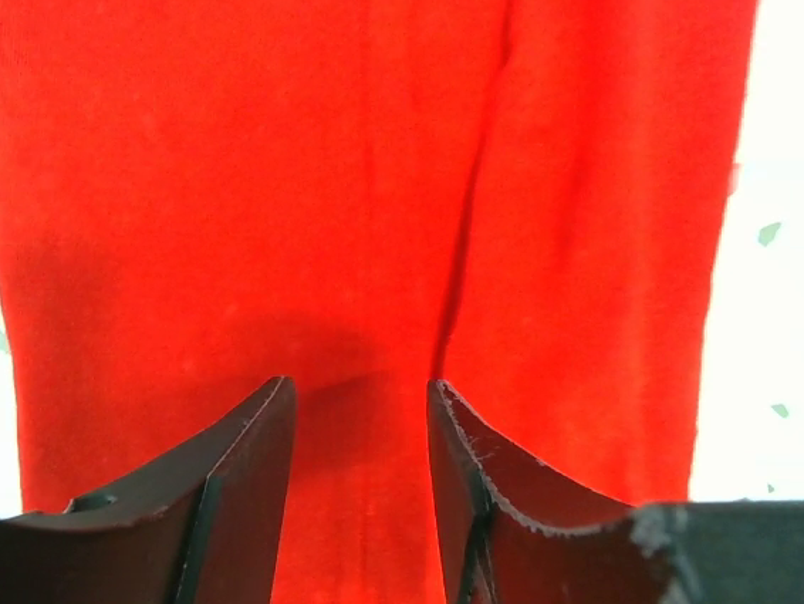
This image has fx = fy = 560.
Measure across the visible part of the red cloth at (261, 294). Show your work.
Real size ≈ 23.6 cm
Edge pixels: (0, 294), (708, 294)
Size in the image = 708 - 0 = 708 px
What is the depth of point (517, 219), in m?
0.184
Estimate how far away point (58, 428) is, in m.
0.152
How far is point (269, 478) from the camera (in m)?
0.111
